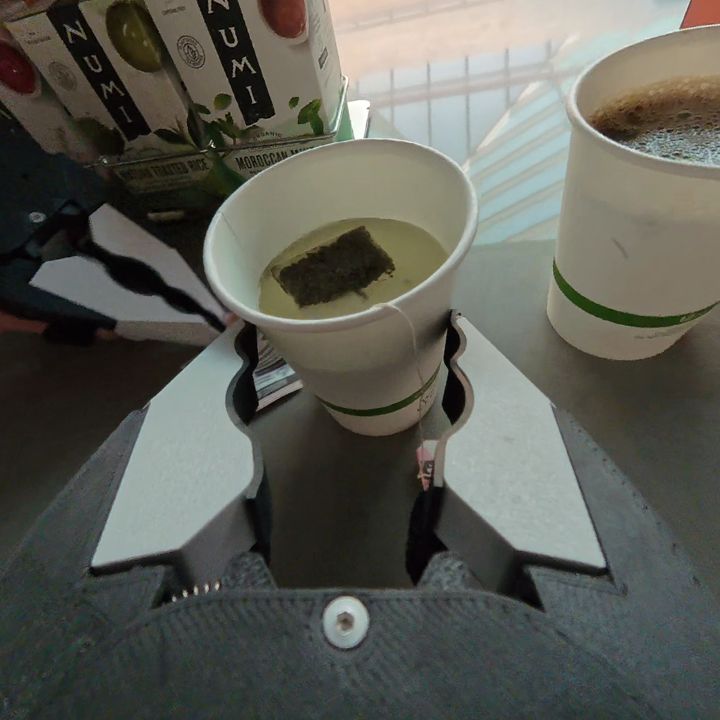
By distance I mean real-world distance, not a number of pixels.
From pixel (x=672, y=293) to pixel (x=704, y=478) it is 7.7 centimeters.
Measured point to point, pixel (x=310, y=414) and pixel (x=326, y=492) are 4.3 centimeters apart.
Seen from the camera, pixel (x=591, y=381) lies at a depth of 19.2 centimeters.
The depth at pixel (x=268, y=245) is 15.4 centimeters.
Taking depth into account, pixel (x=633, y=107) and pixel (x=268, y=245) are 15.5 centimeters apart.
